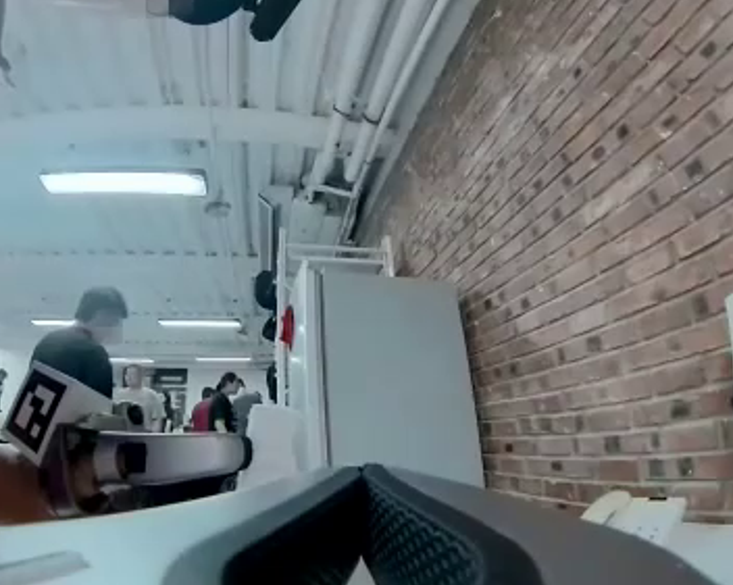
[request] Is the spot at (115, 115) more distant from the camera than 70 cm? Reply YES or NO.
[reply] YES.
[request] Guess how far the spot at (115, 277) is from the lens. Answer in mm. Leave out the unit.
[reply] 3440
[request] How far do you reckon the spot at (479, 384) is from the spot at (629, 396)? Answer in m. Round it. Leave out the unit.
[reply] 0.56
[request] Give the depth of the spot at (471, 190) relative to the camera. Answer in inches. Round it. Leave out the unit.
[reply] 46
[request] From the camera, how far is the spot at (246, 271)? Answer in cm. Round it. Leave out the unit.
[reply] 382
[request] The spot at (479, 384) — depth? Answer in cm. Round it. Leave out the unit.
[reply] 106
